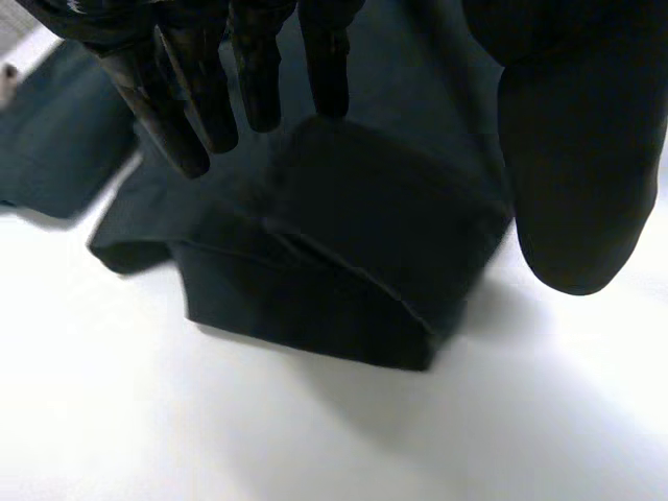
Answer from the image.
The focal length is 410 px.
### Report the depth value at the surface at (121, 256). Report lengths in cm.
29.5 cm

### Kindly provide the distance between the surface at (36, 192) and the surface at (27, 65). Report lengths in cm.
29.6 cm

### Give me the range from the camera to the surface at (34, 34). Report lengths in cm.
60.5 cm

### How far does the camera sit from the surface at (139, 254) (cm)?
29.7 cm

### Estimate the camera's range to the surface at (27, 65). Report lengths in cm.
51.9 cm

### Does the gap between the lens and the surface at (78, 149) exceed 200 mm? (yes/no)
yes

